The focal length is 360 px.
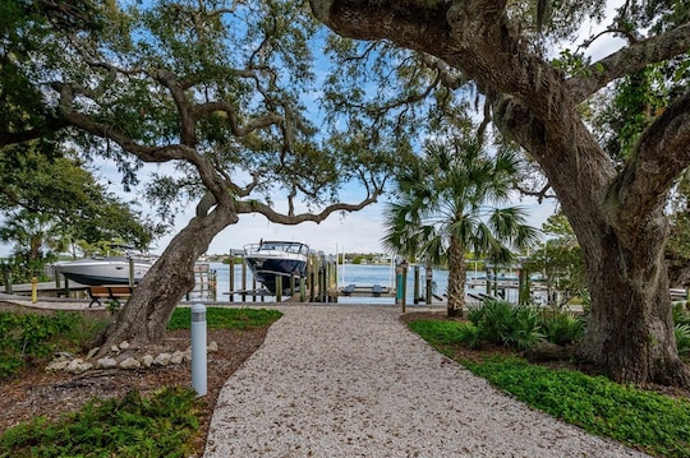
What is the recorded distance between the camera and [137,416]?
3003 millimetres

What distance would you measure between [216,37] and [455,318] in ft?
26.8

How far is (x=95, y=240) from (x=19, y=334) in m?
3.17

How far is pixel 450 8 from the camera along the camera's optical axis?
3037 millimetres

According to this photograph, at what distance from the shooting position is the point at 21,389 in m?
4.13

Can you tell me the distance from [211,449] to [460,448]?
1.92 meters

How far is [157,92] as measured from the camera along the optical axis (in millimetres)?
7240

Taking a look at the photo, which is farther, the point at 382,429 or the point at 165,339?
the point at 165,339

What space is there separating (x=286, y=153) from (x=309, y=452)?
791 centimetres

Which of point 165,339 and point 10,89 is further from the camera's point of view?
point 165,339

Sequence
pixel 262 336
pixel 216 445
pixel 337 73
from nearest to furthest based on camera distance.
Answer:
pixel 216 445
pixel 262 336
pixel 337 73

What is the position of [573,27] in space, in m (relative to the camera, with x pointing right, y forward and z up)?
(4.38, 6.65, 3.86)

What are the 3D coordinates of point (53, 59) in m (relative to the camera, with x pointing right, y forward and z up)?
(-4.10, 5.40, 2.40)

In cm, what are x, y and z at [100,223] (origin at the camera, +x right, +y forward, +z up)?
(-467, 727, 9)

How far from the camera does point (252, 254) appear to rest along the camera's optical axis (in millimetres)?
17749

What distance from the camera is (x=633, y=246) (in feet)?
12.2

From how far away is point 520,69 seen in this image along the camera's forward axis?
3568 millimetres

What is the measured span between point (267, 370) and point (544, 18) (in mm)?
5600

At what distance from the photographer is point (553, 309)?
22.3 ft

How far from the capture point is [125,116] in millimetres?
5488

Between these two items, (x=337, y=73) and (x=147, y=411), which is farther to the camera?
(x=337, y=73)

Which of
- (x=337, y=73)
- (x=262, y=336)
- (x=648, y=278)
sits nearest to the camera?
(x=648, y=278)

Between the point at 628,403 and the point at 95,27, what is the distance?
865cm
